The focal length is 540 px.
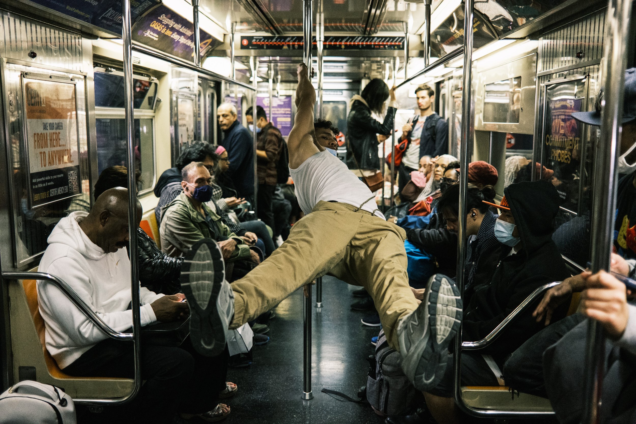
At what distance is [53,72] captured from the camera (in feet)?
10.8

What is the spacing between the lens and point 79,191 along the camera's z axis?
12.1 feet

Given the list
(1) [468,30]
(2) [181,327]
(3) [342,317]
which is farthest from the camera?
(3) [342,317]

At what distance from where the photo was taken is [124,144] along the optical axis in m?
5.18

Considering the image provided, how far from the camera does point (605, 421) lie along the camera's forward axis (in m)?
1.68

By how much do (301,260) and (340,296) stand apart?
3.29 metres

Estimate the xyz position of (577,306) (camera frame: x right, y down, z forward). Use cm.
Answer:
(123, 45, 256)

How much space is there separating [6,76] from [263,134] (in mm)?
4653

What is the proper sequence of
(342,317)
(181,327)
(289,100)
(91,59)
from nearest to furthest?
(181,327)
(91,59)
(342,317)
(289,100)

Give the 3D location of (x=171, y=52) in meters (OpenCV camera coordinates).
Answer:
(-1.54, -1.67, 5.70)

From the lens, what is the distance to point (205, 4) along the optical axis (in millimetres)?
5047

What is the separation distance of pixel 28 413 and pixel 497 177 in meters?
3.41

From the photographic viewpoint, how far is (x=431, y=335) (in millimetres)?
1836

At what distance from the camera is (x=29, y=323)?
2629mm

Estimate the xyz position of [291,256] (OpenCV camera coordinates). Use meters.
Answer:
(-0.12, 0.20, 2.45)

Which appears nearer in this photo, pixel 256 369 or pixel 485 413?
pixel 485 413

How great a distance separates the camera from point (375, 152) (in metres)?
6.62

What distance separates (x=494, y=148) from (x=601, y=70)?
283 centimetres

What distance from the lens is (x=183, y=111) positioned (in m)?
6.25

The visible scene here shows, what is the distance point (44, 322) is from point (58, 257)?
394mm

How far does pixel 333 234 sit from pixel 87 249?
1.21 meters

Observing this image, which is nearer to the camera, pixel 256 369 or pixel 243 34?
pixel 256 369

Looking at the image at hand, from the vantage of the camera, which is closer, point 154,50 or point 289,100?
point 154,50
